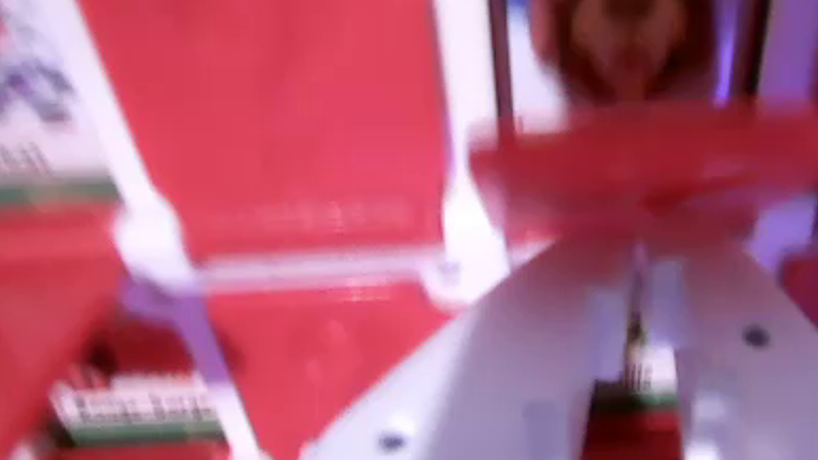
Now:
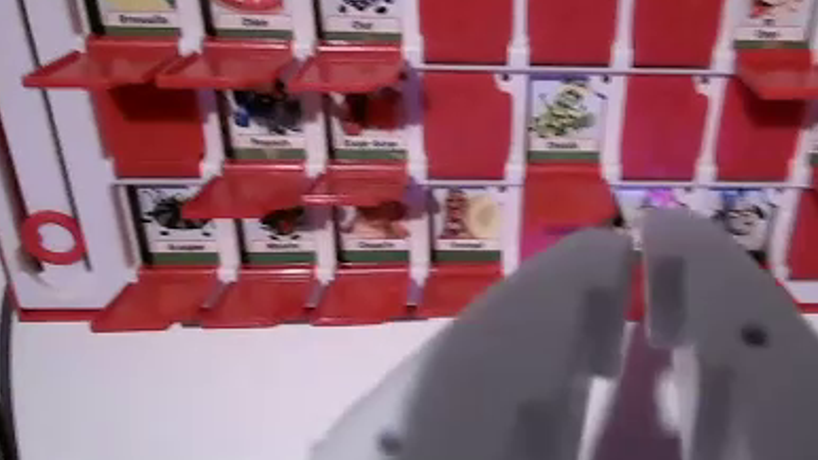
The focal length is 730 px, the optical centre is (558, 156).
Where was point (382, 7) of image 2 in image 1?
[53, 106]
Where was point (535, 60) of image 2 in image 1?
[527, 226]
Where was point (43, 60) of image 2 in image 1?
out of view
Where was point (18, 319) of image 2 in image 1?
out of view
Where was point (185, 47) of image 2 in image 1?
out of view
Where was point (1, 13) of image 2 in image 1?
out of view
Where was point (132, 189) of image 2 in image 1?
out of view
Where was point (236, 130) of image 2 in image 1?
out of view
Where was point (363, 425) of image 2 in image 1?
on the gripper
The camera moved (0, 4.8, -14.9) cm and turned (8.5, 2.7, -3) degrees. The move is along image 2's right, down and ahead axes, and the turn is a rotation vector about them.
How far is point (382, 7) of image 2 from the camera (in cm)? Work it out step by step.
In image 1: (53, 106)
Lens distortion: small
Corrected for the turn = (53, 106) rotated by (-8.5, -2.7, 3) degrees = (2, 186)
Disparity in x = 2 - 382 = -380 px
Pixels from centre = 2 - 558 = -556 px
Depth = (focal length * move right - pixels from centre * move ahead) / disparity = (730 * 0 - (-556) * (-14.9)) / (-380) = (0 - 8284.4) / (-380) = -8284.4 / (-380) = 21.8 cm
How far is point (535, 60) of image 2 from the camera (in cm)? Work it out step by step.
In image 1: (527, 226)
Lens distortion: small
Corrected for the turn = (527, 226) rotated by (-8.5, -2.7, 3) degrees = (485, 335)
Disparity in y = 335 - 60 = 275 px
Pixels from centre = 335 - 156 = 179 px
Depth = (focal length * move down - pixels from centre * move ahead) / disparity = (730 * 4.8 - 179 * (-14.9)) / 275 = (3504 - (-2667.1)) / 275 = 6171.1 / 275 = 22.4 cm
